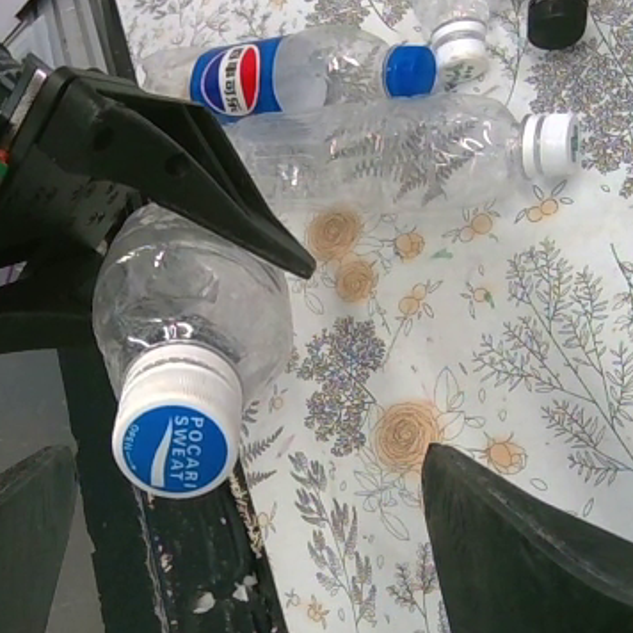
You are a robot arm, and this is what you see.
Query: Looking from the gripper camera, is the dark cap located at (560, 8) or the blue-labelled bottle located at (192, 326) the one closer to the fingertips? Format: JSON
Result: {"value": "blue-labelled bottle"}
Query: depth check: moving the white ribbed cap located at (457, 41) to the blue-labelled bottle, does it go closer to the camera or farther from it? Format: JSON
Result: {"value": "closer"}
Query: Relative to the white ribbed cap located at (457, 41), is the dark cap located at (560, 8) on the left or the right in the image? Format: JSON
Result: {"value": "right"}
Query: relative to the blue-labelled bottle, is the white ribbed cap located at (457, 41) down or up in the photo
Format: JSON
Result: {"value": "up"}
